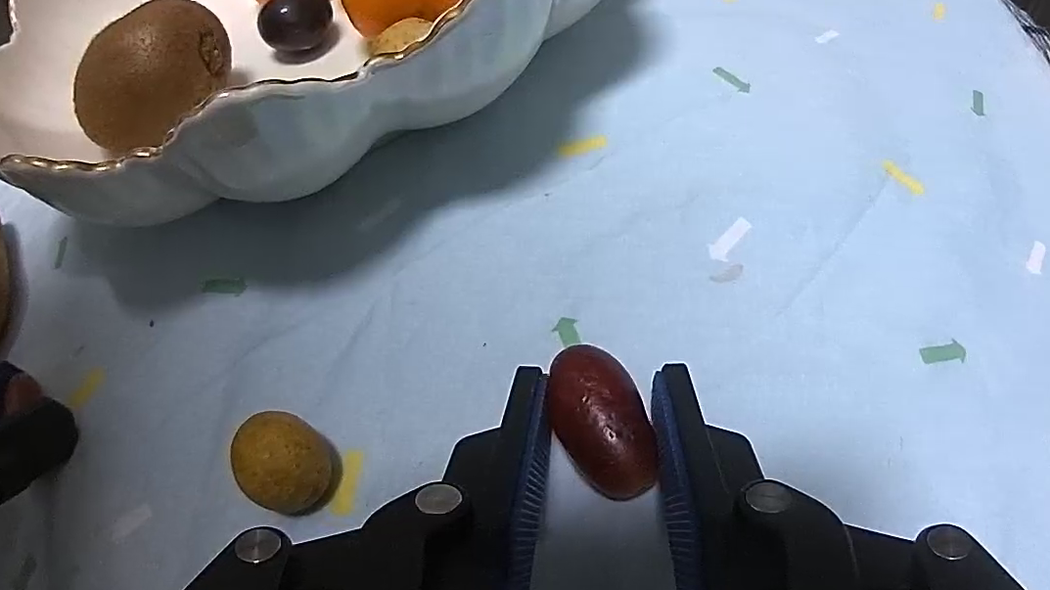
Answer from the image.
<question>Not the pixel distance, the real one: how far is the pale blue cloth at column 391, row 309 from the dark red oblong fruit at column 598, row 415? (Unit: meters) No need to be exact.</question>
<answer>~0.06 m</answer>
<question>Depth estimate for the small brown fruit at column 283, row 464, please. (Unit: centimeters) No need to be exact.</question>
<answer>10 cm from the camera.</answer>
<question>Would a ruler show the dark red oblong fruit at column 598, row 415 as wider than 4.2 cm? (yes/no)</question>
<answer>No.</answer>
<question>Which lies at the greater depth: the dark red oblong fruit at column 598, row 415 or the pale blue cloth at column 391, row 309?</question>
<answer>The pale blue cloth is more distant.</answer>
